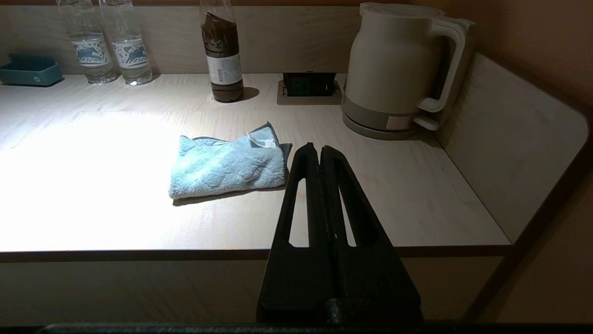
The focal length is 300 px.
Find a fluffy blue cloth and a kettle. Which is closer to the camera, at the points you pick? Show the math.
Fluffy blue cloth: at (221, 166), depth: about 39.3 cm
Kettle: at (387, 102), depth: about 46.2 cm
Comparison: 39.3 < 46.2
Answer: fluffy blue cloth
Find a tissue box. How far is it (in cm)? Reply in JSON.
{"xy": [31, 70], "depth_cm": 67.6}
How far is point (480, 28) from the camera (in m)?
0.41
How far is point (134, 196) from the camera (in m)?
0.40
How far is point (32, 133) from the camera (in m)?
0.51
